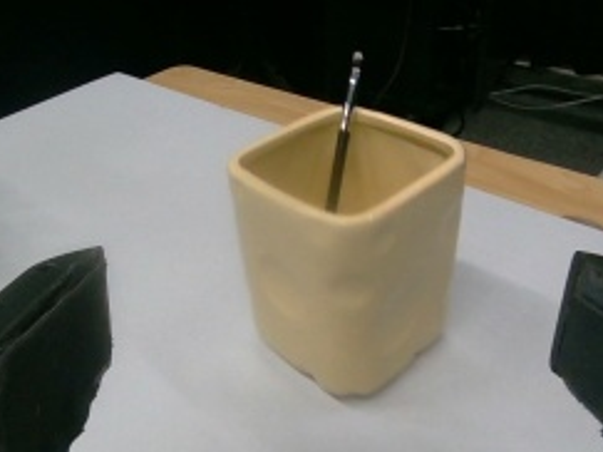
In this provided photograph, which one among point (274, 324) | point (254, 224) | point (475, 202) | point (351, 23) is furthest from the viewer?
point (351, 23)

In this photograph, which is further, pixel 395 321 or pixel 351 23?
pixel 351 23

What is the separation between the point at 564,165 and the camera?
1.590 metres

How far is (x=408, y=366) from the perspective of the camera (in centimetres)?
27.6

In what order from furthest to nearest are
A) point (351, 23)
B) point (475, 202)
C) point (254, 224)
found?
1. point (351, 23)
2. point (475, 202)
3. point (254, 224)

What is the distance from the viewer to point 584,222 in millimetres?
394

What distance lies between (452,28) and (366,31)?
278 mm

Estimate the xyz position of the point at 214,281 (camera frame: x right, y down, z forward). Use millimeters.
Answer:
(-55, 36, 340)

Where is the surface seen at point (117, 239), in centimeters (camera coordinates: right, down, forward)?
(-13.3, 1.0, 38.3)

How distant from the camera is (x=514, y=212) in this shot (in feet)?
1.236

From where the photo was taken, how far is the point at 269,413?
0.258 m

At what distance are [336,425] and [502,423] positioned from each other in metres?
0.076

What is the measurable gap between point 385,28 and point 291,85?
328mm

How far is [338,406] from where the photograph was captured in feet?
0.851

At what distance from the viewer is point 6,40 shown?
1.160 m

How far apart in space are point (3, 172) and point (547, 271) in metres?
0.450

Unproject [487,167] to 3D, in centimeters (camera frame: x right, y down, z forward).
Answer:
(15.7, -4.9, 46.6)

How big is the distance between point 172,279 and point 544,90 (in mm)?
1967

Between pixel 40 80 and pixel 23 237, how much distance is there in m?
1.007

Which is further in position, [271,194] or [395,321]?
[395,321]

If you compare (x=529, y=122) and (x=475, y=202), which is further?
(x=529, y=122)

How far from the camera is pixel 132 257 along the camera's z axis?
36.6cm

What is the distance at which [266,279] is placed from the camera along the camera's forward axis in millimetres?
245
